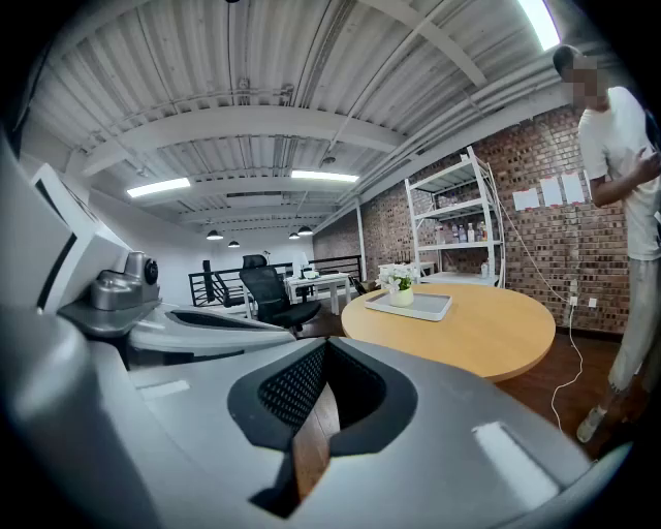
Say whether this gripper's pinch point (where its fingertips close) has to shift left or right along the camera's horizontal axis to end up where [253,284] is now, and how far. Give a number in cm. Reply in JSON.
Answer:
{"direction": "left", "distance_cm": 85.4}

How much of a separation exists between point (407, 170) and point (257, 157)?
9.316 ft

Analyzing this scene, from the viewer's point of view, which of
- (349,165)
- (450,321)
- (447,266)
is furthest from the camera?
(349,165)

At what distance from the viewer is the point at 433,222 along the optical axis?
229.9 centimetres

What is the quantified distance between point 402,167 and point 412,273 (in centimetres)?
297.7

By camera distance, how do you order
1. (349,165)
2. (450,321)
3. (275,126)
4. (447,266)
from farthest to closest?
(349,165) > (447,266) > (275,126) > (450,321)

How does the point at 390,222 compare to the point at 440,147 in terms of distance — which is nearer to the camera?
the point at 440,147

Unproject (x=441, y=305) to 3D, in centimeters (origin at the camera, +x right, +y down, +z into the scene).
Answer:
(51.1, 19.9, 62.6)

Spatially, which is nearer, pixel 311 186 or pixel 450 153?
pixel 450 153

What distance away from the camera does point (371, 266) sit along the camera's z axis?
4132mm

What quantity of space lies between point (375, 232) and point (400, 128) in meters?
2.328

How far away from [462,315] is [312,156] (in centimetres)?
328.4

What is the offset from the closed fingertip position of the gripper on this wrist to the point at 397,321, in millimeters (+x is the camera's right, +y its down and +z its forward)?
(278, 192, 486)

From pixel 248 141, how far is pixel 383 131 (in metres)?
2.144

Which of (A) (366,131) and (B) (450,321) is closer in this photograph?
(B) (450,321)

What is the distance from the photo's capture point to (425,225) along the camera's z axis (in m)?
2.458

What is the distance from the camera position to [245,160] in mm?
2415

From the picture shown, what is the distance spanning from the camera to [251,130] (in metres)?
1.445

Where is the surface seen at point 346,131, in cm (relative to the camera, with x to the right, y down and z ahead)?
(20.9, -178.4, 176.8)

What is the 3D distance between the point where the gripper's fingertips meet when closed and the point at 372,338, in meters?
0.478

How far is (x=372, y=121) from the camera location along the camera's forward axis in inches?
74.83

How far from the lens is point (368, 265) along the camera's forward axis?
168.03 inches

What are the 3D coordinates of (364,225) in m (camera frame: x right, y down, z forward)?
(0.906, -1.011, 4.204)

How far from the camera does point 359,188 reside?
348.0cm

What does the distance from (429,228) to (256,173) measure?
3.625 metres

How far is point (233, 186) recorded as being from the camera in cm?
281.7

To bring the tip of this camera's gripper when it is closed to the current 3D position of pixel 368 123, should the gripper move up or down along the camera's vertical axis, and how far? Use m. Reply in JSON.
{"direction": "up", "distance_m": 2.176}
